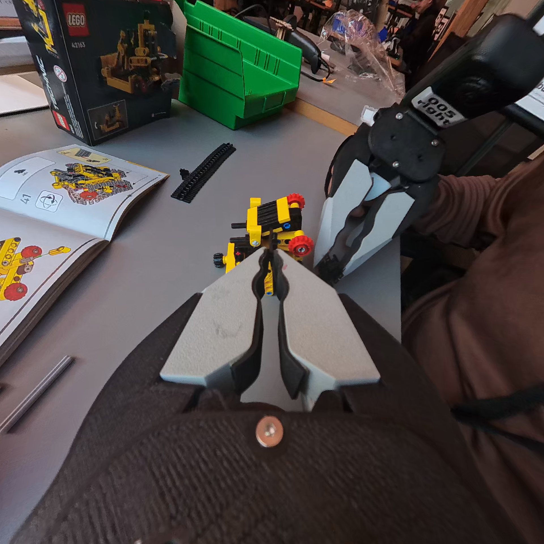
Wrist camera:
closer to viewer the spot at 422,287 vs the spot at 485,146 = the spot at 422,287
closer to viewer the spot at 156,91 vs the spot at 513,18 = the spot at 513,18
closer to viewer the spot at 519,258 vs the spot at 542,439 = the spot at 542,439
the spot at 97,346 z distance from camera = 14.8cm
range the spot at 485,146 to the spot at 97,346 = 90.2cm
